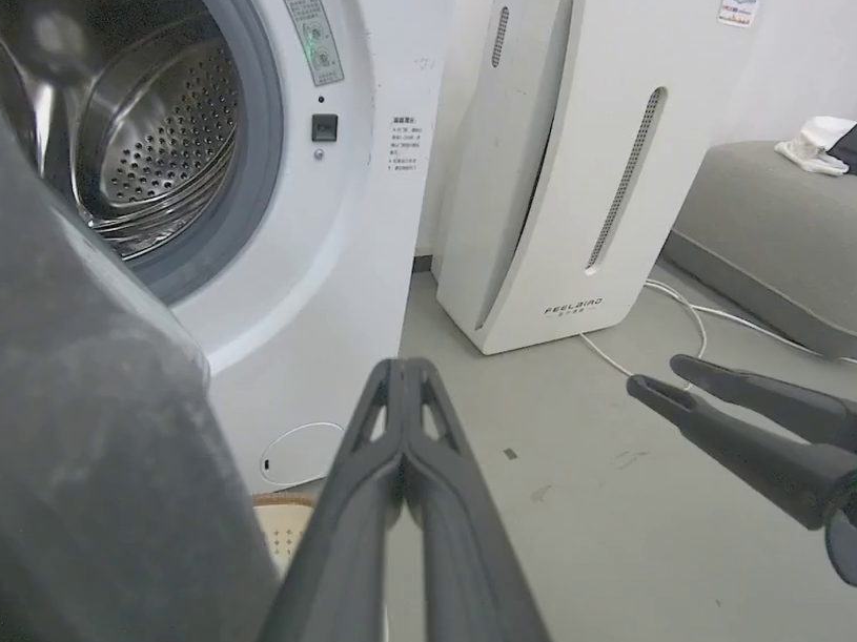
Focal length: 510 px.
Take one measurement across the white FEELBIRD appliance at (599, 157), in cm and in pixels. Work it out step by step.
True size ≈ 40.8 cm
Endpoints: (462, 122), (690, 181)
Apparent size = √((690 − 462)² + (181 − 122)²) = 236 px
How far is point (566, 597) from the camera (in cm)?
62.8
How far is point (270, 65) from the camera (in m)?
0.377
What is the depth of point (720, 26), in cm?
72.4
